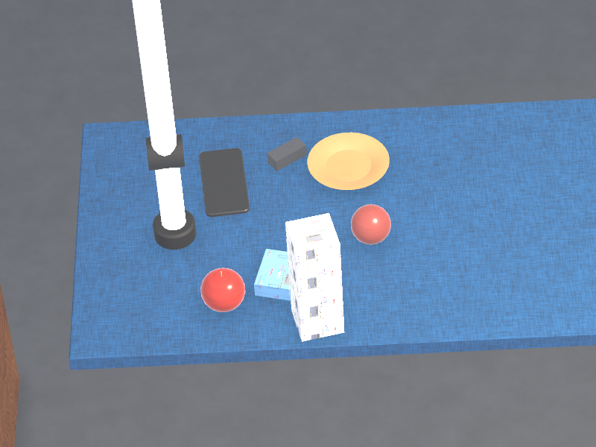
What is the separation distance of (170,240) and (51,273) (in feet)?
3.280

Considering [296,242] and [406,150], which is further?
[406,150]

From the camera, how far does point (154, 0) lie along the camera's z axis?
3.513m

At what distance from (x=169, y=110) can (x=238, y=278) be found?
30.2 centimetres

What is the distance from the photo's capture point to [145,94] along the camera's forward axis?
3.702 meters

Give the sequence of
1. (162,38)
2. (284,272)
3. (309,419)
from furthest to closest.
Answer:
1. (309,419)
2. (284,272)
3. (162,38)

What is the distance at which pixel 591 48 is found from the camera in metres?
5.287

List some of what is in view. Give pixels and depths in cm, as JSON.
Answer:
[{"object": "block", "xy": [287, 153], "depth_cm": 406.9}, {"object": "box", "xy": [273, 276], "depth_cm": 386.5}]

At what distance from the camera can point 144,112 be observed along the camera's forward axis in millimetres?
5211

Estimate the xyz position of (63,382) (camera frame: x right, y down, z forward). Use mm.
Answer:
(-462, 313, 4680)

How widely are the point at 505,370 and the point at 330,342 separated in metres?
0.926

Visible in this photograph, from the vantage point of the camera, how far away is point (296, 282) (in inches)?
146.45

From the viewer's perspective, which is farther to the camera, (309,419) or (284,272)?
(309,419)

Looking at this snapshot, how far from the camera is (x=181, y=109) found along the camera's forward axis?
521.1cm

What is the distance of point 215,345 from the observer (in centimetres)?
380.5

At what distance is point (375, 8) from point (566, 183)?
1483mm

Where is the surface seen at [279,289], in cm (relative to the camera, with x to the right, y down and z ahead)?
(-3.0, 10.7, 385.0)

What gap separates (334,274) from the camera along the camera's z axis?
370.8cm
